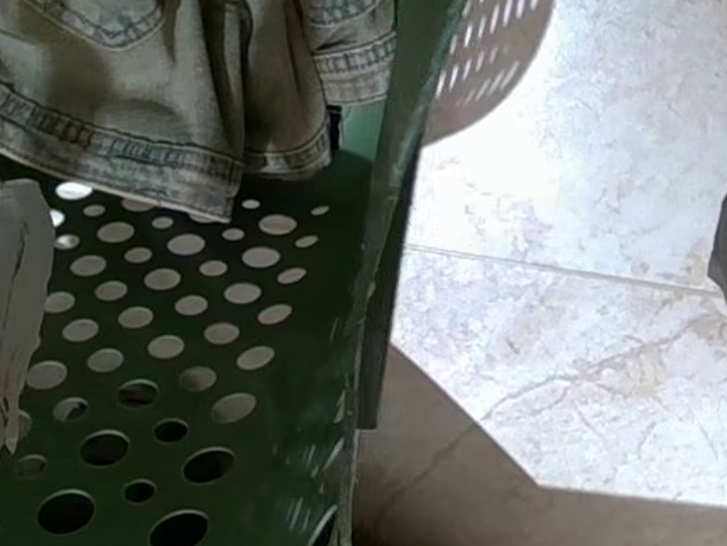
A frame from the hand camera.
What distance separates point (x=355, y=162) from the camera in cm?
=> 50.5 centimetres
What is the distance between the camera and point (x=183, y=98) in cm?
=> 42.7 centimetres
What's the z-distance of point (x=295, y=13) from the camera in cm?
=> 44.3 centimetres
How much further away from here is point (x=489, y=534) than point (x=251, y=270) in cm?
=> 17.4 centimetres
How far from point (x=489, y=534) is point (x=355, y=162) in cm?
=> 27.2 centimetres
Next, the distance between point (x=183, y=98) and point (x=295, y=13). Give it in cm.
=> 7.1 centimetres
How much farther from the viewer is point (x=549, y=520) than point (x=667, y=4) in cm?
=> 14.7 centimetres
